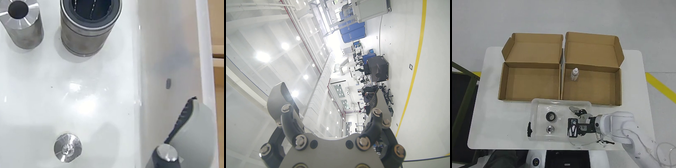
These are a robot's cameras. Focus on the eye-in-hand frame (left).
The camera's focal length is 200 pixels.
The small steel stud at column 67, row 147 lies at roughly 16.9 cm from the camera.
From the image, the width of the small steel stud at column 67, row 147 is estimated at 2.5 cm.
